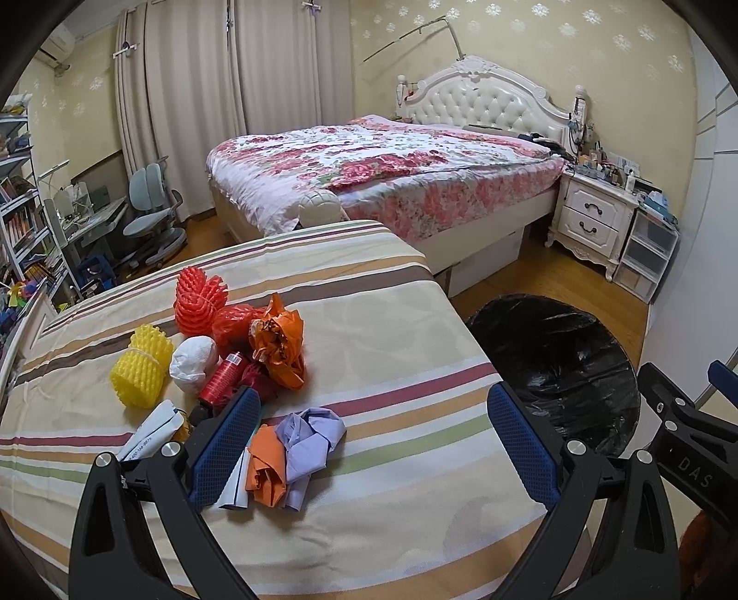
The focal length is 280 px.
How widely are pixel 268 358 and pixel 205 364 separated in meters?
0.054

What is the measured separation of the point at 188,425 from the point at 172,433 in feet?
0.073

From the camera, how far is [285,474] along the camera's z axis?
0.133 meters

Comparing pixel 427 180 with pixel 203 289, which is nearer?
pixel 203 289

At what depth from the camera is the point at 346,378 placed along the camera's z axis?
20.9cm

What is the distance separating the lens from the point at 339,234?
400mm

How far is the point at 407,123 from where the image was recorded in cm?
225.1

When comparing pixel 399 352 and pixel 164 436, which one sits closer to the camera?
pixel 164 436

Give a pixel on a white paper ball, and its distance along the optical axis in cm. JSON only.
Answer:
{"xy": [194, 363], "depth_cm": 17.6}

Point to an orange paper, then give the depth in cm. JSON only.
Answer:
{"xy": [267, 465], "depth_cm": 12.9}

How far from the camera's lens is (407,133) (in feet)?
5.152

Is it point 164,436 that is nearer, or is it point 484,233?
point 164,436

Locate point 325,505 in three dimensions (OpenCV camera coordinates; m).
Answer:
(-0.028, 0.114, 0.136)

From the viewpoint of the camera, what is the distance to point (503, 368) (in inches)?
15.76

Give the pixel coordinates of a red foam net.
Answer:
(199, 299)

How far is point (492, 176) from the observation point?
2.937 feet

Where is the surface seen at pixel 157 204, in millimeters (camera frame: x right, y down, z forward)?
(-1760, -869, 1703)

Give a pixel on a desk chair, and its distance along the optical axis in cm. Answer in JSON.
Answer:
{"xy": [148, 218], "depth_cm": 159.8}

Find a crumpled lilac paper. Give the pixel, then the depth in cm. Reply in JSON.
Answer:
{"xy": [311, 437], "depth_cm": 15.6}

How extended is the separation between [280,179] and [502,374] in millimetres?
693

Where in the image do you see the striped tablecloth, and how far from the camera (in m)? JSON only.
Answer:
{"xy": [370, 323], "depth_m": 0.254}

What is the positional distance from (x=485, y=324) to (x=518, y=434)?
30.6 centimetres

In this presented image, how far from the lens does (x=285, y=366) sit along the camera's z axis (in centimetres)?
18.6
